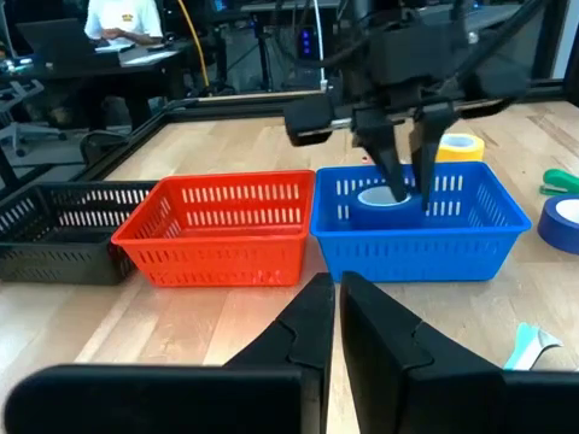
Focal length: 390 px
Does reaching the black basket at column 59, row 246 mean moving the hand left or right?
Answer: Looks like left.
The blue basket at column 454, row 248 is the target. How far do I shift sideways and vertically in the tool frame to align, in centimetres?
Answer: In the gripper's own frame, pointing the fingers straight at the blue basket at column 454, row 248 calls for a shift of 10.3 centimetres to the right and 6.0 centimetres down.
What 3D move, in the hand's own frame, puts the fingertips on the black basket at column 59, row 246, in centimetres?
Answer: Shift 20.2 centimetres to the left, 7.0 centimetres down and 18.9 centimetres forward.
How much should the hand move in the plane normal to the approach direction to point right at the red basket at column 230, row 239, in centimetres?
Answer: The in-plane displacement from the gripper axis to the red basket at column 230, row 239 amounts to 6.0 centimetres to the left and 5.6 centimetres down.
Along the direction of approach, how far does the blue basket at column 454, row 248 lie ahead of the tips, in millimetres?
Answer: Approx. 163 millimetres.
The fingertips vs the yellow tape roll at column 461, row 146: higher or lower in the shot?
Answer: In the shot, the fingertips appear lower than the yellow tape roll at column 461, row 146.
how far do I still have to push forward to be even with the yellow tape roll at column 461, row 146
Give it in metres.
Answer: About 0.360 metres.
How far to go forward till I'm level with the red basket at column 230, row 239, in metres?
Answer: 0.171 metres along the approach axis.
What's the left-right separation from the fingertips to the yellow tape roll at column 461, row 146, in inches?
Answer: Just about 7.0 inches to the right.
